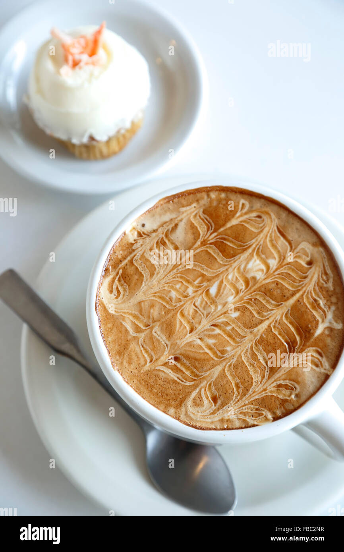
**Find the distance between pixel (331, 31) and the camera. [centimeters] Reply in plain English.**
About 45.4 centimetres.

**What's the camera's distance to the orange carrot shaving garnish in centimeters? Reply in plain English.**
I'd say 40.0 centimetres.

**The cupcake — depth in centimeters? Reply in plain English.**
Depth: 40.6 centimetres.

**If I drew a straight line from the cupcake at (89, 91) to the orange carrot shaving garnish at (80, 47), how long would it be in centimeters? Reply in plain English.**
I get 2.3 centimetres.

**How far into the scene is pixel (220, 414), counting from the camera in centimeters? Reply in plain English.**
Maybe 34.6 centimetres.

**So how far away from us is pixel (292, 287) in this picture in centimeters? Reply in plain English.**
Close to 35.7 centimetres.

